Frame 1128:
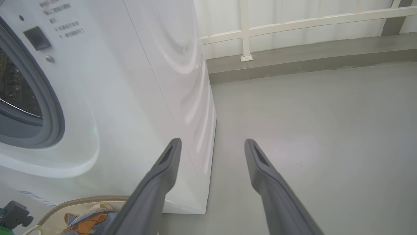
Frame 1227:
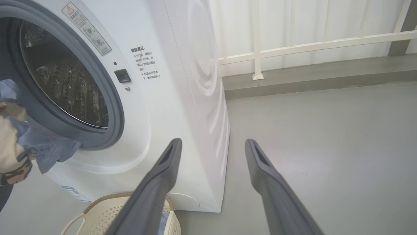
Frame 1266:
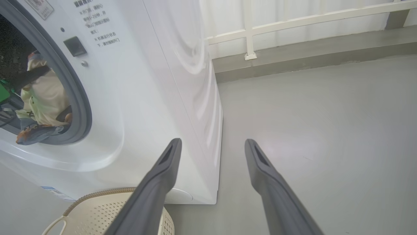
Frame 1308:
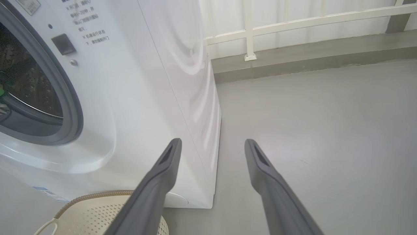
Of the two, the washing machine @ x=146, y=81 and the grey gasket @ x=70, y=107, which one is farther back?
The grey gasket is further.

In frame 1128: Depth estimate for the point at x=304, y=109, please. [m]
About 0.635 m.

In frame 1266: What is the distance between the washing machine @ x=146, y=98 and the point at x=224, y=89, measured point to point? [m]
Around 0.738 m.

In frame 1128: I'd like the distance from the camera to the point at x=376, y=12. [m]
0.745 m or so.

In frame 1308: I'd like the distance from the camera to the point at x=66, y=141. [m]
The depth is 0.314 m.

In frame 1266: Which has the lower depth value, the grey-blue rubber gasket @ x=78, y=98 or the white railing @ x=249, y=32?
Should be the grey-blue rubber gasket.

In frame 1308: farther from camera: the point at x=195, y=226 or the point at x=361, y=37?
That would be the point at x=361, y=37.

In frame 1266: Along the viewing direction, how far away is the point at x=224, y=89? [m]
It's roughly 0.916 m from the lens.

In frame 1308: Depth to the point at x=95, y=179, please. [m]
The point at x=95, y=179 sits about 0.367 m away.

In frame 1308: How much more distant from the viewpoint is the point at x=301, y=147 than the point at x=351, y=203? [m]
Roughly 0.150 m.

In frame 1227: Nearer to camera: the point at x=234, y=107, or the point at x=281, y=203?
The point at x=281, y=203.

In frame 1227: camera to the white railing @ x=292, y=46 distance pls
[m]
That's 0.931 m.

